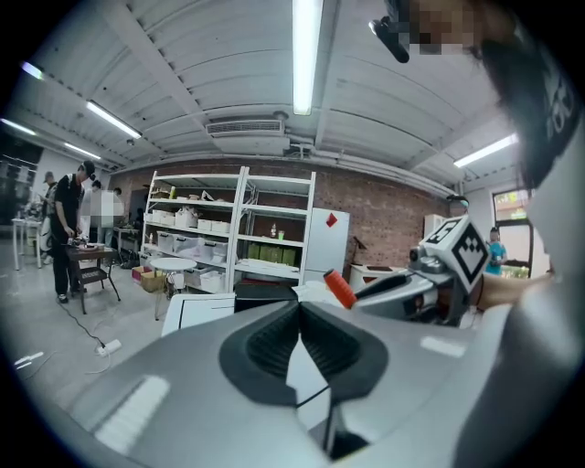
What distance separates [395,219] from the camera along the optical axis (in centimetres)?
249.7

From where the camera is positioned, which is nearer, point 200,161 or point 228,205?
point 228,205

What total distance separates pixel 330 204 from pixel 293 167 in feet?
3.268

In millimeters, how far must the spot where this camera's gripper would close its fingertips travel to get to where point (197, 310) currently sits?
524

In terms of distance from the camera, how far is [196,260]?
1.774 m

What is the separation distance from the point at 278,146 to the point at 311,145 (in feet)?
1.844

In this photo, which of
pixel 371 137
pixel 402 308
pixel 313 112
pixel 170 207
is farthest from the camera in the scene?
pixel 170 207

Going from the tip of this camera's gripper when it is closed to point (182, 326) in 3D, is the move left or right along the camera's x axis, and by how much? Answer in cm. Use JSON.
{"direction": "left", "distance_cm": 34.9}

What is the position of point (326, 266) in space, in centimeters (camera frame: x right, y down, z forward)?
(42.3, 44.9, 184.9)

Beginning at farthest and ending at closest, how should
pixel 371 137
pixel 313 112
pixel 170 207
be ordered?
pixel 170 207, pixel 371 137, pixel 313 112

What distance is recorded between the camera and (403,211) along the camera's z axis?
250.0 cm

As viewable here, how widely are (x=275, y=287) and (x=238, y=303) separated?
0.198m

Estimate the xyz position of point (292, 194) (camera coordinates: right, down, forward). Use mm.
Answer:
(-74, -727, 2454)

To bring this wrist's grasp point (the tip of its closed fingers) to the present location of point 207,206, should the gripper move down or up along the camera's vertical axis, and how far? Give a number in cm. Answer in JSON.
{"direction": "up", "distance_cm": 51.3}

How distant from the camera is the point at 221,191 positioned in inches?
96.89

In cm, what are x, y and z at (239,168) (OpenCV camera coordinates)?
(-114.6, -131.7, 250.5)

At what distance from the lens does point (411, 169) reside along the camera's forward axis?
215.8cm

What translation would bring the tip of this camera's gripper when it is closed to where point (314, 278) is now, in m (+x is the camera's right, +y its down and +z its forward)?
(0.252, 0.562, 1.737)

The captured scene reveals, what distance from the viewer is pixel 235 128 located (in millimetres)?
1767

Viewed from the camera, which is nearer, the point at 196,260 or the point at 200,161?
the point at 196,260

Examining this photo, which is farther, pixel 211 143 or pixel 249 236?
pixel 211 143

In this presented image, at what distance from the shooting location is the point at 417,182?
225.5 cm

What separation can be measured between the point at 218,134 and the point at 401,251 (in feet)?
13.643

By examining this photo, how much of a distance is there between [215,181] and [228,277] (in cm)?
159.2

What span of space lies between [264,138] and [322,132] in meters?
0.909

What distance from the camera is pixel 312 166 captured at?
2.507 m

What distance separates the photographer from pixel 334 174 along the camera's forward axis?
2.506 metres
